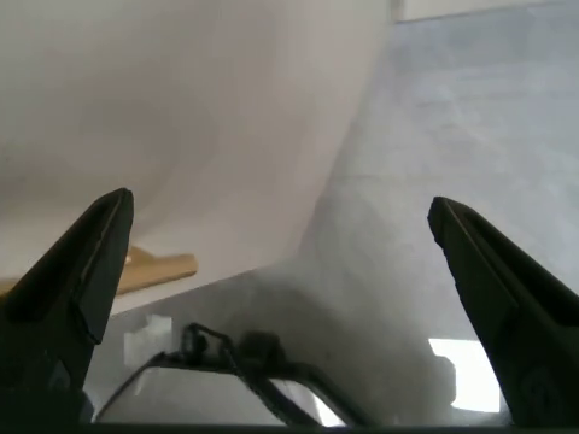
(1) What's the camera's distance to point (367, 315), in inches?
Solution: About 27.2 in from the camera.
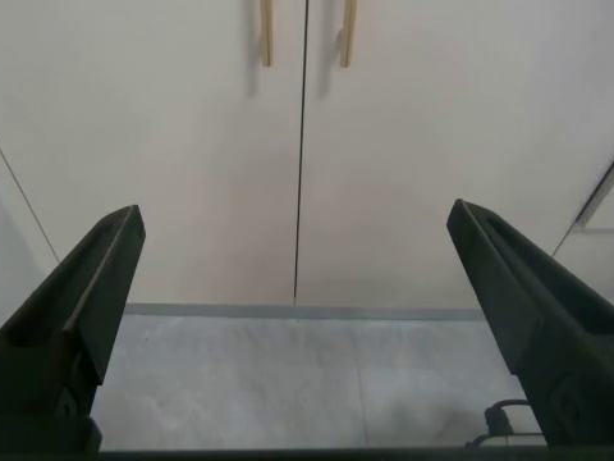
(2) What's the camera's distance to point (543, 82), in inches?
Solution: About 18.3 in from the camera.
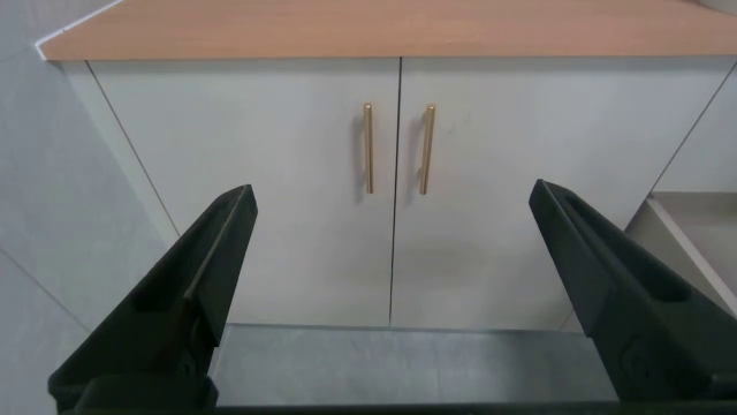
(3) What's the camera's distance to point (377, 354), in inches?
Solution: About 36.9 in from the camera.
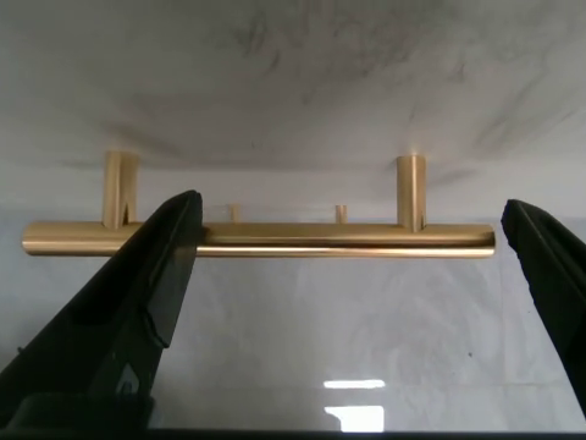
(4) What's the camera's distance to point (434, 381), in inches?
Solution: About 21.2 in from the camera.
